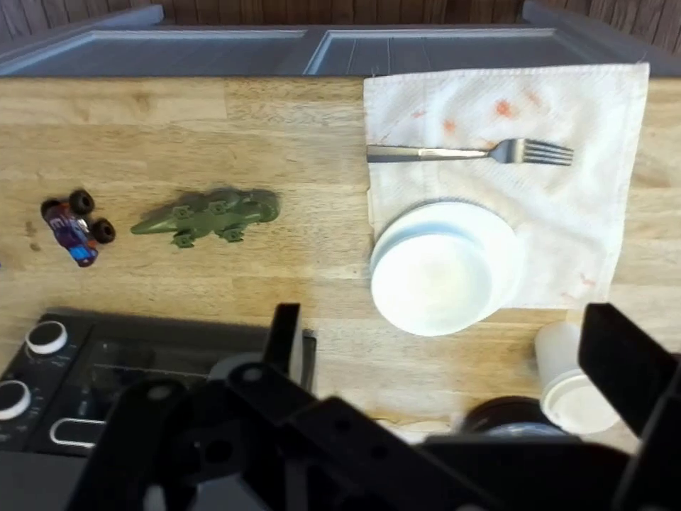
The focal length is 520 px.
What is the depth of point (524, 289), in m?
0.641
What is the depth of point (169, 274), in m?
0.665
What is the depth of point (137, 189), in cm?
60.0
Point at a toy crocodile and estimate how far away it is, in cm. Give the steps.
Location: (220, 211)
Edges: (132, 227), (278, 210)
Apparent size = sqrt((278 - 132)^2 + (227 - 210)^2) = 147 px
Real size: about 16.7 cm
Distance from the camera = focal length * real size / apparent size = 520 * 16.7 / 147 = 59.1 cm
